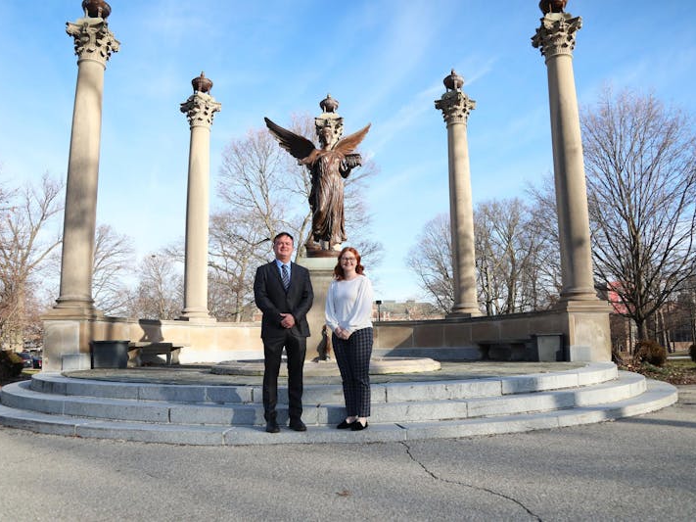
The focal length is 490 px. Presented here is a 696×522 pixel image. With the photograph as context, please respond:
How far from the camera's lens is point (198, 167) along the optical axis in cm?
1794

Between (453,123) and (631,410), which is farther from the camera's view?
(453,123)

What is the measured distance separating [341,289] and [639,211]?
19104mm

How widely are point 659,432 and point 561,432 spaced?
1.04 metres

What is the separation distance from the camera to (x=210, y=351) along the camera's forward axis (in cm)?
1697

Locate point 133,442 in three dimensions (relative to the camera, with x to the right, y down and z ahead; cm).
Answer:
(-233, 197, 533)

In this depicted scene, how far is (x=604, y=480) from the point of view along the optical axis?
365 centimetres

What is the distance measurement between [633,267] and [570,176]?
8.97 m

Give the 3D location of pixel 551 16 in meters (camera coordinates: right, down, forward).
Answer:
(5.93, -7.13, 14.35)

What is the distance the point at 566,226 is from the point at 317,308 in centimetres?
776

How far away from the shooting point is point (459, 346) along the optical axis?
16089 millimetres

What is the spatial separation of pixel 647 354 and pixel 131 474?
49.2 feet

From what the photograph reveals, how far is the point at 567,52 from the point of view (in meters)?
14.2

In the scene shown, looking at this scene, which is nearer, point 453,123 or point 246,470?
point 246,470

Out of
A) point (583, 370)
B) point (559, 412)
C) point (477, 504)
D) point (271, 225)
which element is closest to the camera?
point (477, 504)

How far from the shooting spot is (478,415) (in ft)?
19.4

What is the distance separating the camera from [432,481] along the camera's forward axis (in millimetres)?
3736

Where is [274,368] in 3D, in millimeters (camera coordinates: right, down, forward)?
(-755, 1106, 5048)

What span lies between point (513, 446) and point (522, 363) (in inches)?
278

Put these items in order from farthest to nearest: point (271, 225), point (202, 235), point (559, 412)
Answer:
1. point (271, 225)
2. point (202, 235)
3. point (559, 412)

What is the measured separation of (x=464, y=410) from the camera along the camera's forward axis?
19.3ft

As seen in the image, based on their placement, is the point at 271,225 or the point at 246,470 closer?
the point at 246,470

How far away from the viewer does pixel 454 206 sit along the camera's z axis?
17434mm
